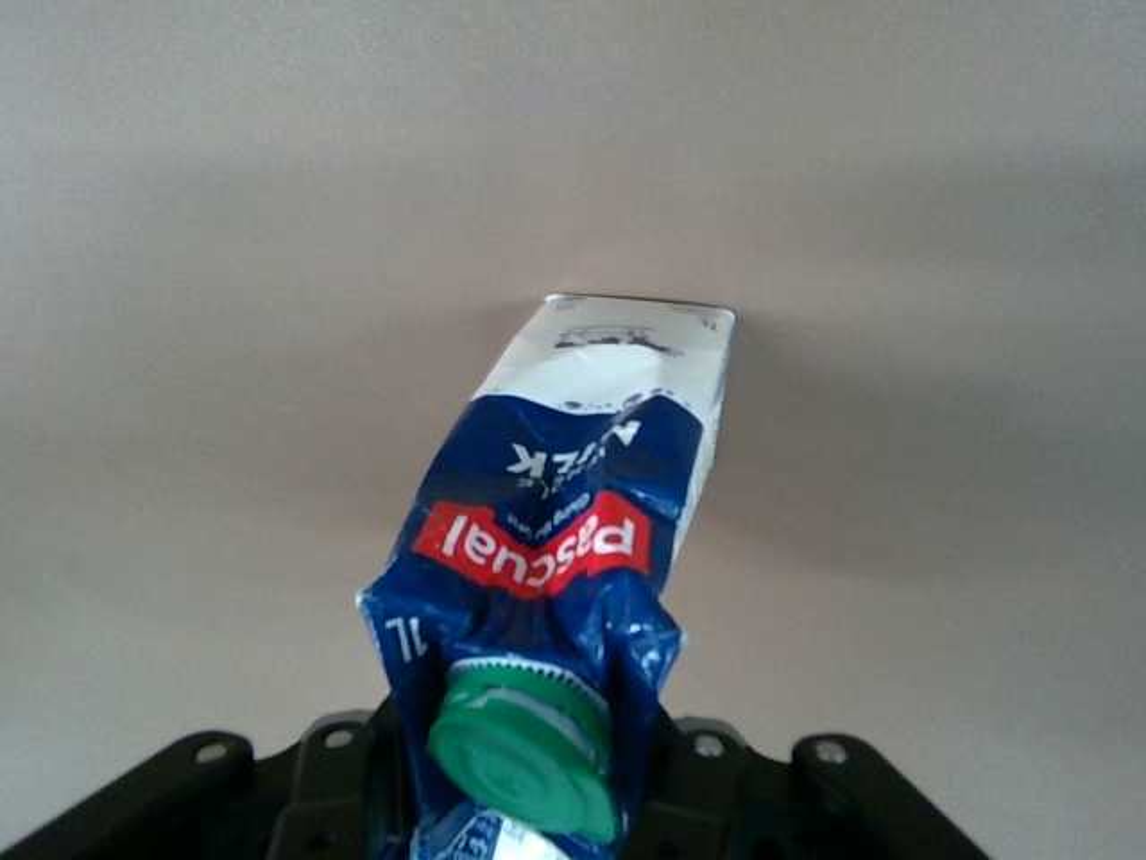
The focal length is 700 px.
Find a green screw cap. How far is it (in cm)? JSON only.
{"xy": [521, 767], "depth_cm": 10.3}
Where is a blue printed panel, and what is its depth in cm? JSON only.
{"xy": [536, 538], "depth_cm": 12.7}
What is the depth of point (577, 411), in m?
0.160
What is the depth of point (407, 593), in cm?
10.9
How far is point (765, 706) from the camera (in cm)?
35.2
